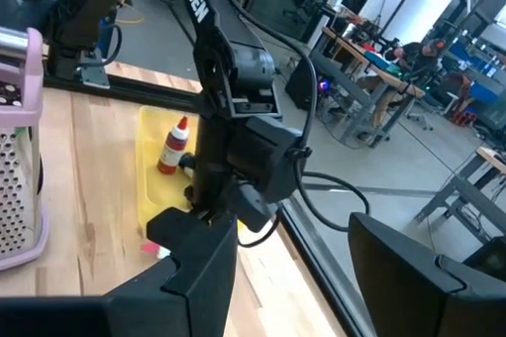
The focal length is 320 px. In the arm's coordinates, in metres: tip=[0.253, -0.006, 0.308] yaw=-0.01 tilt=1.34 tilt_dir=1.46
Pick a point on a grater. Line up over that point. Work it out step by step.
Grater: at (1, 224)
Spot straight below the gripper: below the image
Offset right in the image ≈ -0.199 m
Offset up in the image ≈ 0.156 m
Image right, in the arm's axes = (cos(yaw), sin(yaw)) = (cos(-0.01), sin(-0.01)) = (1.000, -0.010)
Image up, in the arm's axes = (-sin(yaw), cos(yaw)) = (0.010, 1.000)
Move = offset right × image right + offset up × image up = -0.199 × (1.000, -0.010) + 0.156 × (0.010, 1.000) = (-0.197, 0.158) m
New position = tip + move = (0.253, -0.006) + (-0.197, 0.158) = (0.056, 0.152) m
Length of the move = √((-0.197)² + 0.158²) = 0.253 m
Already lined up (within 0.02 m)? 0.253 ≥ 0.02, so no
